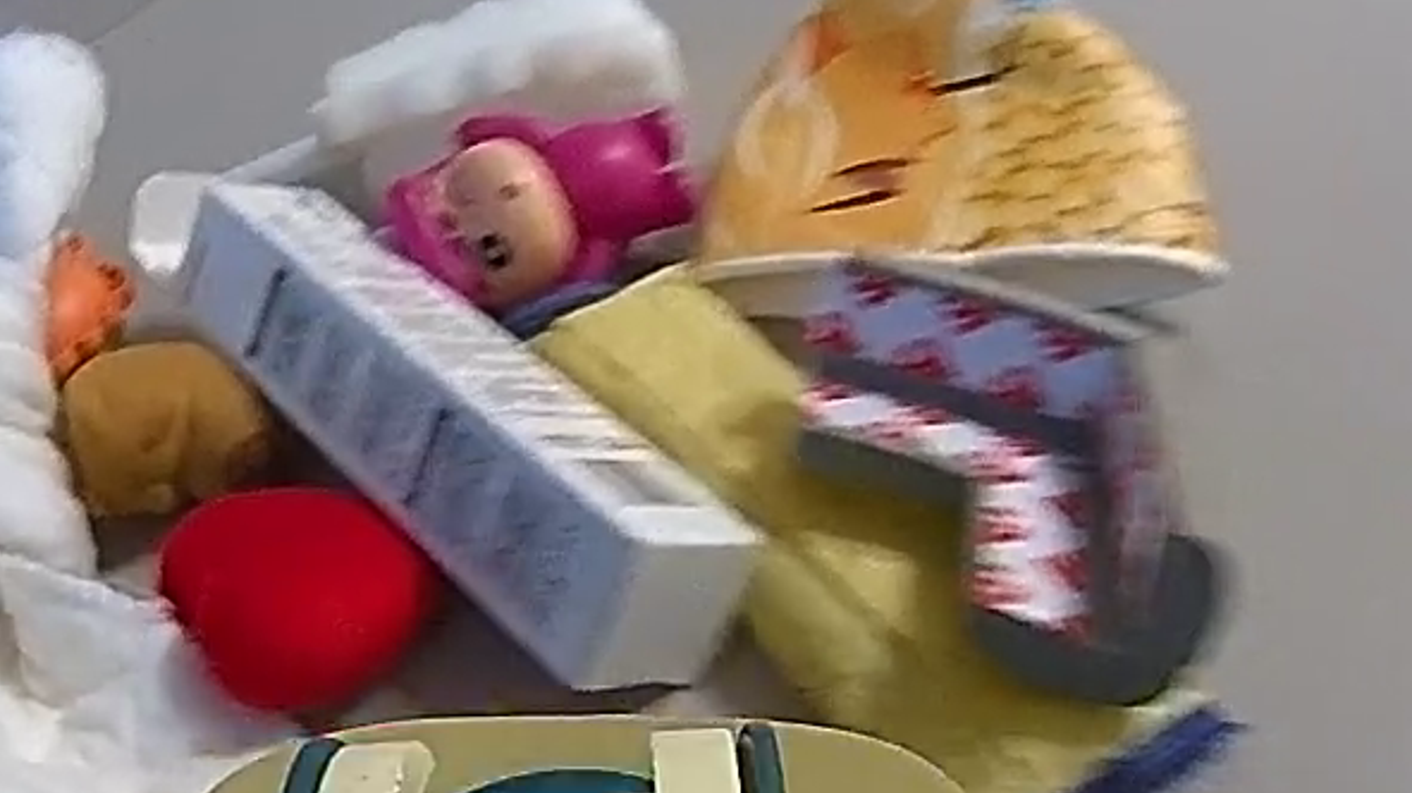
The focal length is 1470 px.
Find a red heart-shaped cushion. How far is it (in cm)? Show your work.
Position in the image: (304, 591)
Endpoints: (203, 670), (381, 514)
Span in the image = √((381 - 203)² + (670 - 514)²) = 237 px
Physical span ≈ 3.8 cm
Depth = focal length × physical span / span in the image = 1470 × 3.8 / 237 = 23.6 cm
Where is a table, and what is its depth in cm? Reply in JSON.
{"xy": [1355, 268], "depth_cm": 26.1}
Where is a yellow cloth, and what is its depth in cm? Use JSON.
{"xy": [806, 483], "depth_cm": 22.8}
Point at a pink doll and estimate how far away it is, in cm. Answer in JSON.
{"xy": [543, 197], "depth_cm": 28.2}
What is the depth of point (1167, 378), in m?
0.252
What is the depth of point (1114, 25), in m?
0.346
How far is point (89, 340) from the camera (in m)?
0.300
